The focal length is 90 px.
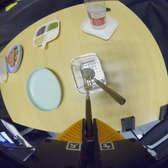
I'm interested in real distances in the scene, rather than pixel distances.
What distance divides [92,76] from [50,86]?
17.7 centimetres

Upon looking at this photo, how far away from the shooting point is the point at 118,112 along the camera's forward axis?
0.274m

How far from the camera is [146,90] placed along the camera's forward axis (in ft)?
0.790

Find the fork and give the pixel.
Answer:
[88,105]

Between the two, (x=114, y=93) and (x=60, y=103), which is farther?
(x=60, y=103)

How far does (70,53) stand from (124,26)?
0.259m

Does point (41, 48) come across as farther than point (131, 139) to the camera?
Yes

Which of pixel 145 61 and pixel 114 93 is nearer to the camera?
pixel 114 93

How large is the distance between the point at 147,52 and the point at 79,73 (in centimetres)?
27.2

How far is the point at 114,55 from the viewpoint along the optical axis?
263 mm

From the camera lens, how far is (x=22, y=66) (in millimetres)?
389

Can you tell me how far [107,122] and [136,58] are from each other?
0.294 m

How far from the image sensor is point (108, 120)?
0.286 metres

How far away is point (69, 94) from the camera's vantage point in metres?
0.316

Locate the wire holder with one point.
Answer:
(78,62)

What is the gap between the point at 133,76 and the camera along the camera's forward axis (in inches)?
9.84

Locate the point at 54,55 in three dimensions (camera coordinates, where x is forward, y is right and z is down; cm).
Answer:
(32.6, -12.6, -13.4)

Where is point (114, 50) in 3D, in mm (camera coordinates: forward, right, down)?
(261, 103, -135)

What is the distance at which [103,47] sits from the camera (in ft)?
0.888
